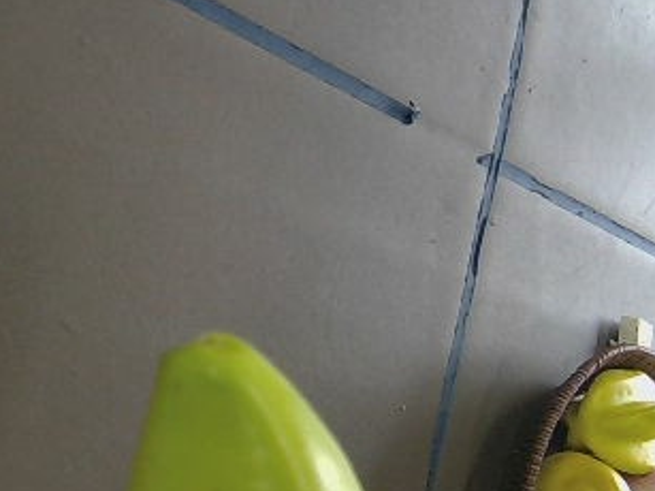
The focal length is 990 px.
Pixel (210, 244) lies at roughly 0.486 m from the camera.
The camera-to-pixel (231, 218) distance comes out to 0.496 m.
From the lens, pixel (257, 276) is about 0.510 m away.
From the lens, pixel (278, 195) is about 0.518 m away.
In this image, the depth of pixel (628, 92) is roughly 0.779 m.
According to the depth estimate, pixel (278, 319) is 0.523 m from the camera.
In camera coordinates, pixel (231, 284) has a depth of 0.498 m.
